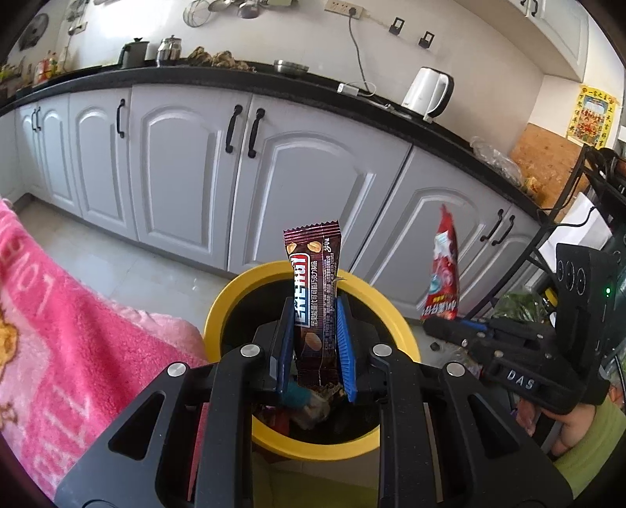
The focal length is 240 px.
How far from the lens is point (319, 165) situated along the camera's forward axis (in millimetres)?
554

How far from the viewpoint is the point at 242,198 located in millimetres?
627

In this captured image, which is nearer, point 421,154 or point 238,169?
point 421,154

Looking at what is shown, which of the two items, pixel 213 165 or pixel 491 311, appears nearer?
pixel 213 165

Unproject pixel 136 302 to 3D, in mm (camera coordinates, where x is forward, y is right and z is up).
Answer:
(690, -642, -197)

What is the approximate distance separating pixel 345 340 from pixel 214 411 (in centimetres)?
5.4

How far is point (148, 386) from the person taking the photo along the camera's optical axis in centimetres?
5.3

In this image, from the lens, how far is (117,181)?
0.607 meters

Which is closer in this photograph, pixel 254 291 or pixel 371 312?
pixel 254 291

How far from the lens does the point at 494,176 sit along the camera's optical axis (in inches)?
19.24

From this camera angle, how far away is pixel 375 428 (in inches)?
7.95

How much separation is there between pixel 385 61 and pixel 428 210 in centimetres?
71.7

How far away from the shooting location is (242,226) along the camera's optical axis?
0.686 meters

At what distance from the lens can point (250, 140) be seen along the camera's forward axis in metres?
0.515

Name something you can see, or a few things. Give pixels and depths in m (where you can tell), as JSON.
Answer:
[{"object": "kitchen cabinets", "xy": [188, 163], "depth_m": 0.570}, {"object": "chocolate bar wrapper", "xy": [313, 289], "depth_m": 0.112}, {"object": "blanket", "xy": [70, 331]}, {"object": "trash bin", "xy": [234, 296], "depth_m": 0.274}]

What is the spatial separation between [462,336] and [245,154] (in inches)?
22.54

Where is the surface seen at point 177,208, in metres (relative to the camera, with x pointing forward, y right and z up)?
(0.664, -0.427, 0.125)

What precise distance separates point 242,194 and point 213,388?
615 millimetres
